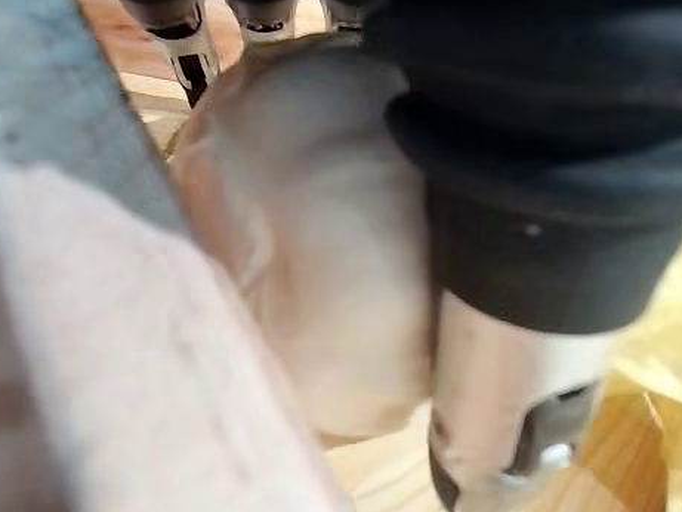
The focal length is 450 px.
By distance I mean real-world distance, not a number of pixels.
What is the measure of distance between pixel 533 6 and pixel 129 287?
63mm

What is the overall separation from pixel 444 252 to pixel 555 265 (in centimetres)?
1.6

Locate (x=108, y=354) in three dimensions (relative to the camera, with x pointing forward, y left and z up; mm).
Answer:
(60, 32, -13)

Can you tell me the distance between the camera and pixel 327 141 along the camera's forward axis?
78 mm

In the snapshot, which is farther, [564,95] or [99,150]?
[99,150]

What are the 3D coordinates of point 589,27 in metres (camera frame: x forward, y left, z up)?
(0.045, -0.024, 0.023)

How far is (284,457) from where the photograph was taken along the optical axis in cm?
6.1

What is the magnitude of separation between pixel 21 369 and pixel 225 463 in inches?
1.18

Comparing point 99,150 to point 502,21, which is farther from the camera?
point 99,150

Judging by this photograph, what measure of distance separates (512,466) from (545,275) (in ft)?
0.131

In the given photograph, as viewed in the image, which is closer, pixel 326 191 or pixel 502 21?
pixel 502 21

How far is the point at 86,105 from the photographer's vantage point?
0.265 feet

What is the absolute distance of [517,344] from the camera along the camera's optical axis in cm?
7.1

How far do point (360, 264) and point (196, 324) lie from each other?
2.8cm

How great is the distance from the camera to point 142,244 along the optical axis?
0.070 metres

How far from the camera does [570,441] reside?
0.082 metres

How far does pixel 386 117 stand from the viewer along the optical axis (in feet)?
0.232

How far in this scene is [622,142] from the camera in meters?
0.054

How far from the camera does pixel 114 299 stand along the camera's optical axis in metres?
0.064

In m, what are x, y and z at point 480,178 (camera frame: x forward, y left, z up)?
(0.058, -0.018, 0.010)
